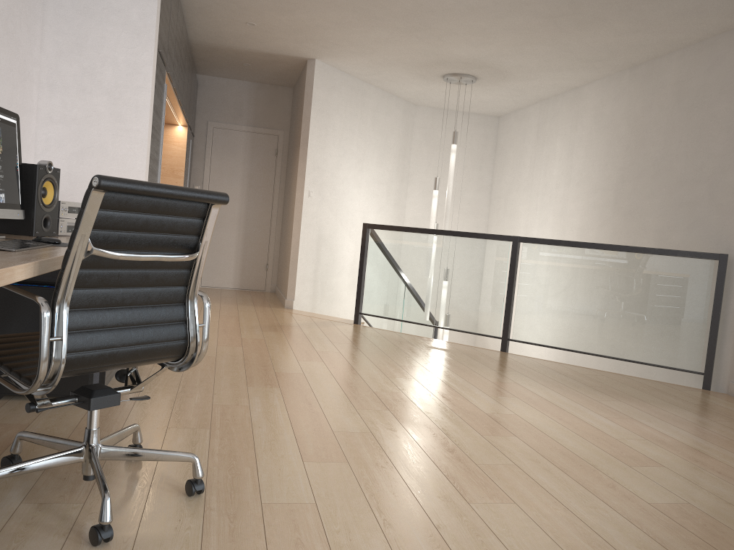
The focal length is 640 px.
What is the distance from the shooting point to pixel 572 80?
22.1 feet

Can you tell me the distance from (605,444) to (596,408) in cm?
74

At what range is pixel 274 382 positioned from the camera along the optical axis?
3697mm

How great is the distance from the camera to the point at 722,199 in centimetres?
482

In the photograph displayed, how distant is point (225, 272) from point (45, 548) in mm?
6809

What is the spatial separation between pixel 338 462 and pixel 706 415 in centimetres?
259

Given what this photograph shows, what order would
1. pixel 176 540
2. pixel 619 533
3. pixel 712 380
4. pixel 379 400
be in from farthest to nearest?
pixel 712 380
pixel 379 400
pixel 619 533
pixel 176 540

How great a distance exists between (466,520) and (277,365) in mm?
2248

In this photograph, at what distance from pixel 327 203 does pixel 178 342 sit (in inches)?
211

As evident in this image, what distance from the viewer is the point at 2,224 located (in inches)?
115

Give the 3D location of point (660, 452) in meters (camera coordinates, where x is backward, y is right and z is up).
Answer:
(-3.06, 1.40, -0.85)

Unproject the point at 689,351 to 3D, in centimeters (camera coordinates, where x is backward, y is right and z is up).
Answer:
(-477, 240, -57)

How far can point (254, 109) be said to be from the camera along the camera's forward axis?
829 centimetres

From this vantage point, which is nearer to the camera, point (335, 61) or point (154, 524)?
point (154, 524)

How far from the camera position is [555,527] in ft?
6.96

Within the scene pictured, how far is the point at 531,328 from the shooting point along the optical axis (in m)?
5.41

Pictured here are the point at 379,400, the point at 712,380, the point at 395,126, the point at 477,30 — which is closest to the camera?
the point at 379,400

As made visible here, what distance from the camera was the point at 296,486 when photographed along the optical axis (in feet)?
7.40

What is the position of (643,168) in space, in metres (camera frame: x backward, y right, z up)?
(-5.77, 2.48, 0.96)

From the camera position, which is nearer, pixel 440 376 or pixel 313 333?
pixel 440 376

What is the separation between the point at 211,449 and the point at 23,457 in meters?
0.66

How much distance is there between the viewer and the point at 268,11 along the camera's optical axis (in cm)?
544

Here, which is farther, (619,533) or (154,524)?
(619,533)
